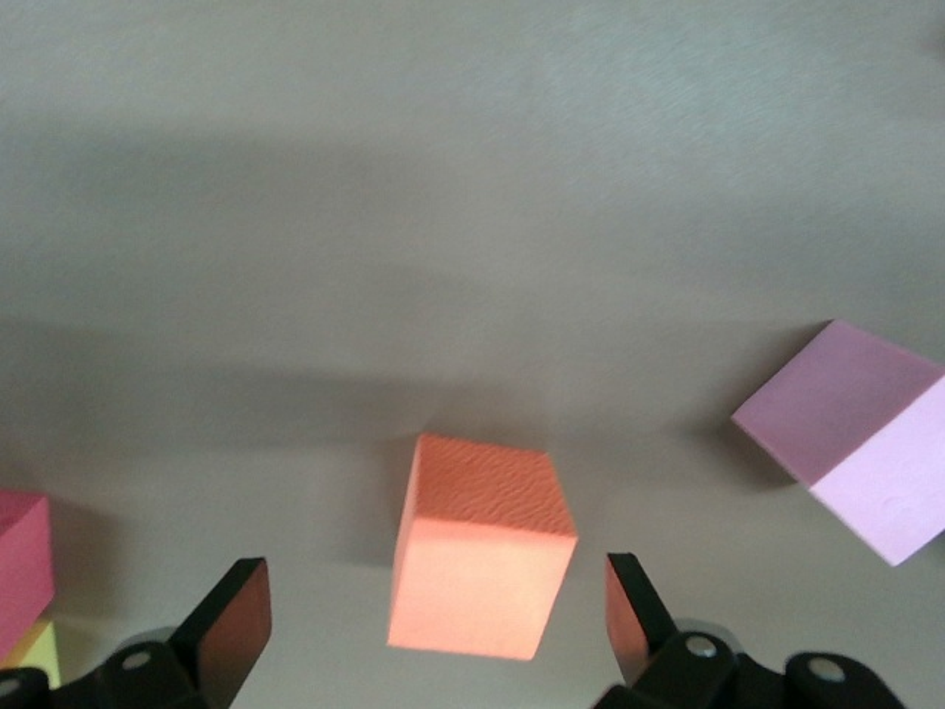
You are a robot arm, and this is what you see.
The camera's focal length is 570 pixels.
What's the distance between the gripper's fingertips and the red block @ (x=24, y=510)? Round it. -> Something like 19cm.
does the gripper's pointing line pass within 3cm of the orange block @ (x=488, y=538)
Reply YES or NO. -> YES
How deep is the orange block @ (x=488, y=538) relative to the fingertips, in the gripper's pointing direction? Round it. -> Still 4cm.
